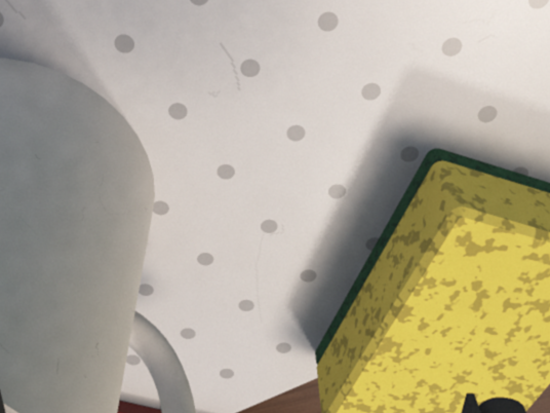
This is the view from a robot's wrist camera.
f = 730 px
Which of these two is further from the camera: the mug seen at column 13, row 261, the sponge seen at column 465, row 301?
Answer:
The sponge.
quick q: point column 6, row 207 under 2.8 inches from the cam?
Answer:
No.
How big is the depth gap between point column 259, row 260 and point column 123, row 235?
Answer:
2.4 inches.
